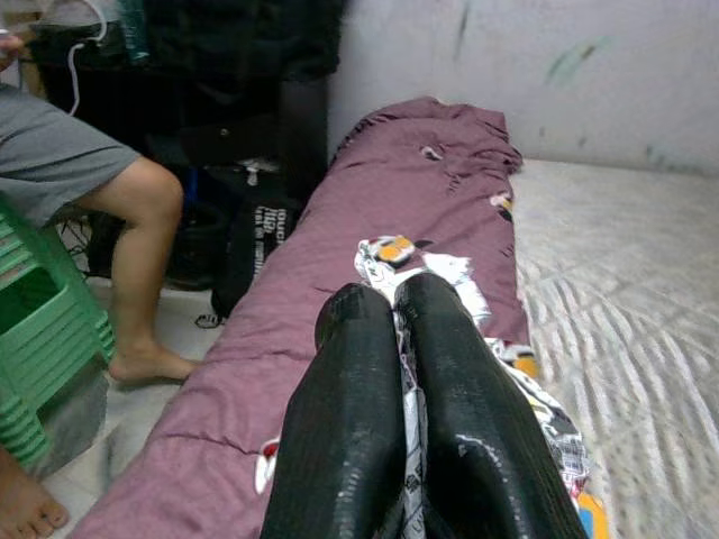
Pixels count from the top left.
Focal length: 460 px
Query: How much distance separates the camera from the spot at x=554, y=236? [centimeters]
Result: 91.1cm.
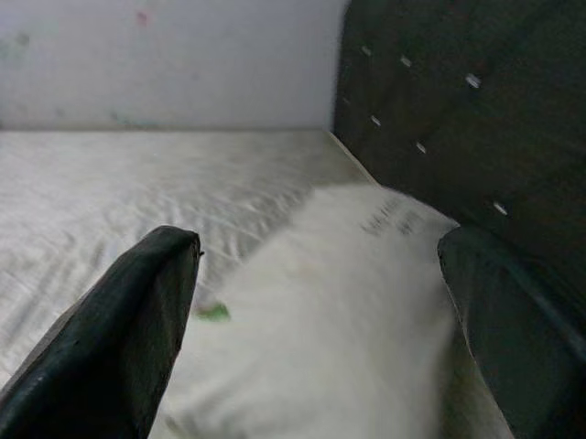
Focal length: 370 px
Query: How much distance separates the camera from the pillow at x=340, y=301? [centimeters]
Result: 44.3cm.
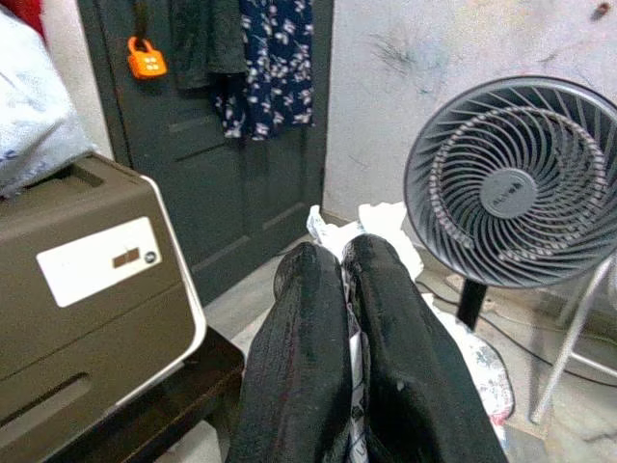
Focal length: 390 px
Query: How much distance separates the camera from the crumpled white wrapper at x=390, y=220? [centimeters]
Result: 11.0cm.
